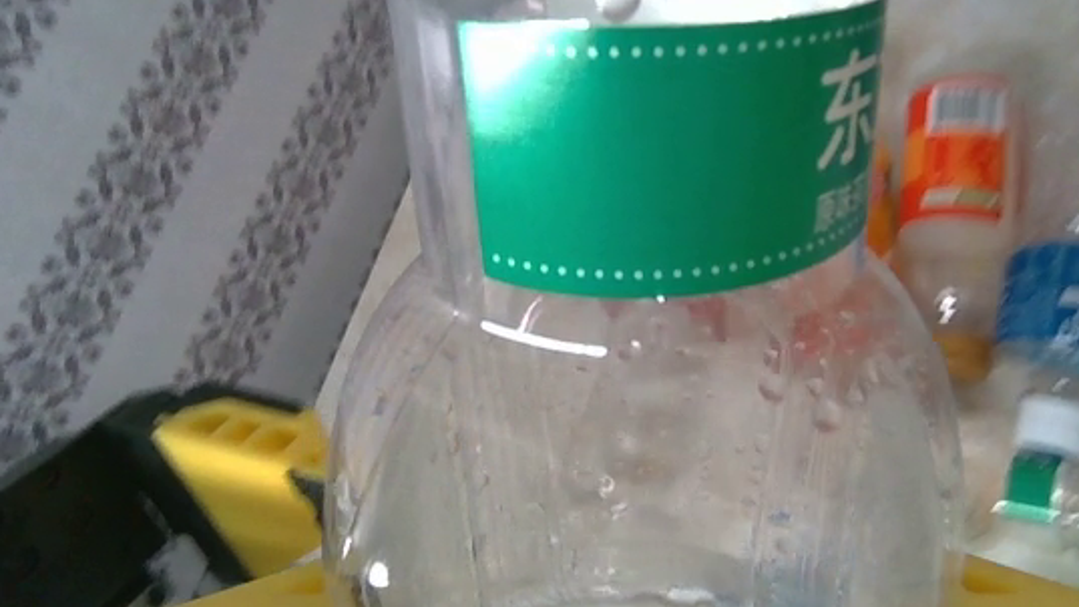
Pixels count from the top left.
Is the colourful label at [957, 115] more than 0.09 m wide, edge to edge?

No.

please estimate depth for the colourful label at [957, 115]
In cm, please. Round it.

Approx. 40 cm.

